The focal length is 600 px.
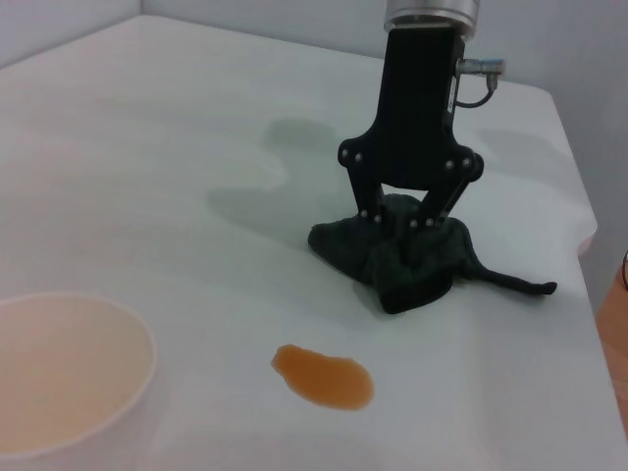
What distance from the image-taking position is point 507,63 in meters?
0.807

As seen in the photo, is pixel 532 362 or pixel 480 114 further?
pixel 480 114

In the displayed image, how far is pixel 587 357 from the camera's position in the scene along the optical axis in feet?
1.164

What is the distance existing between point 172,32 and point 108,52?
131mm

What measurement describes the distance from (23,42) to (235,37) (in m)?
0.291

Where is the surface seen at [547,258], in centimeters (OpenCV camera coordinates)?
(17.7, 1.5, 44.5)

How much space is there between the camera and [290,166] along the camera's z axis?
52.0cm

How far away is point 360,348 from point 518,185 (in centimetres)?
28.8

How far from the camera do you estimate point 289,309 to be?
0.356 meters

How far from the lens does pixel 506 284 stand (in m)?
0.403

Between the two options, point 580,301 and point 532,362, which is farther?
point 580,301

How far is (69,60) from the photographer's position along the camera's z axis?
670 millimetres

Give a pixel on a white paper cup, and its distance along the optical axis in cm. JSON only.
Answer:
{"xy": [59, 368], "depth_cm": 22.1}

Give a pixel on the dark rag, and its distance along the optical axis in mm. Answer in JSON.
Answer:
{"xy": [412, 270], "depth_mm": 387}

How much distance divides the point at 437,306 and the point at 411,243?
47 mm

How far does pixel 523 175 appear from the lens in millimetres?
568

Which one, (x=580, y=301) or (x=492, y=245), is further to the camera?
(x=492, y=245)

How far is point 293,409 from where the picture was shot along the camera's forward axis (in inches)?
11.50

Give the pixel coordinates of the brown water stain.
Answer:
[324, 377]

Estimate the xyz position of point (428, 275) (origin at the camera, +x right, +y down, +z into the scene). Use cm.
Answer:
(7.8, 2.4, 38.7)
